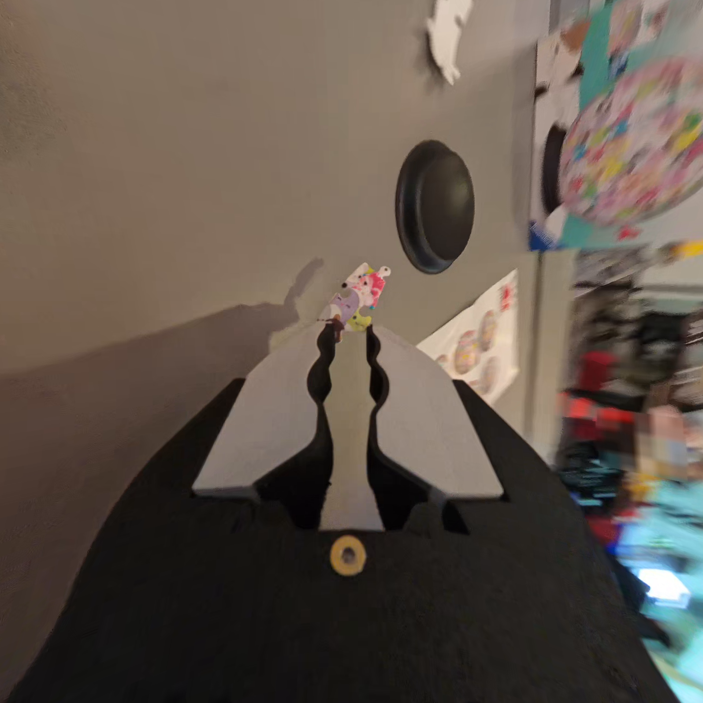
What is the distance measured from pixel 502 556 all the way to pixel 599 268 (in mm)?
2428

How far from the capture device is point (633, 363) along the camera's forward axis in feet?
12.352

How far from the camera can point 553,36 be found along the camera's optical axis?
0.266m

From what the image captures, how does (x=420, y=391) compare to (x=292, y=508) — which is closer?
(x=420, y=391)

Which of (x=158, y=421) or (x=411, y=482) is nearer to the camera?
(x=411, y=482)

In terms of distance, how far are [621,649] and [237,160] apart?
178 mm

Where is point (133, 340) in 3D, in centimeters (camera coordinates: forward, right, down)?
(11.6, -8.6, -0.4)

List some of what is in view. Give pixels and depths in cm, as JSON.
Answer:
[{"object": "black round stand", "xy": [435, 205], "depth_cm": 20.4}, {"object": "printed leaflet", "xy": [479, 338], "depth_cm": 31.2}]

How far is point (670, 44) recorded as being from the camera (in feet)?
0.736

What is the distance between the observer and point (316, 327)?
12.1cm

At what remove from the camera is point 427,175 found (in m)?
0.193

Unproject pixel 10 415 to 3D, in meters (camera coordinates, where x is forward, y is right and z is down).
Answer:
(0.098, -0.113, 0.021)

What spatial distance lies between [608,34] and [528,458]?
0.376 metres

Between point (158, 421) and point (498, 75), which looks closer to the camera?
point (158, 421)

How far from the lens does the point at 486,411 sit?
0.083m

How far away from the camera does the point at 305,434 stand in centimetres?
7.5

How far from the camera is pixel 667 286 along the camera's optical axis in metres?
3.467

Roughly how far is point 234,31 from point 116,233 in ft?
0.316
